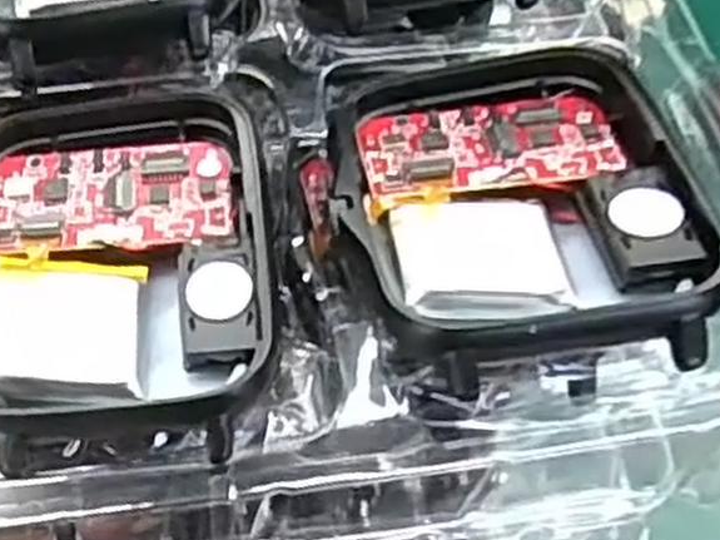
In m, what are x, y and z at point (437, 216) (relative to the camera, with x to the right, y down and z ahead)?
(0.008, -0.006, 0.127)

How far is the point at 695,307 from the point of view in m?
0.115

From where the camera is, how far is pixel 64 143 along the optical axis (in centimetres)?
12.3

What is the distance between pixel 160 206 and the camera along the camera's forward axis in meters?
0.118

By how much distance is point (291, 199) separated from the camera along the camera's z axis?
12.1cm

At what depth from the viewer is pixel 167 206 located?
0.388ft

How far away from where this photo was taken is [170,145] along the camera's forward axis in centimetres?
12.3

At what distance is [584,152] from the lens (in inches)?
5.20

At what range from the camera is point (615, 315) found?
115 millimetres

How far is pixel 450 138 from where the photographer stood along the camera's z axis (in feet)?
0.435
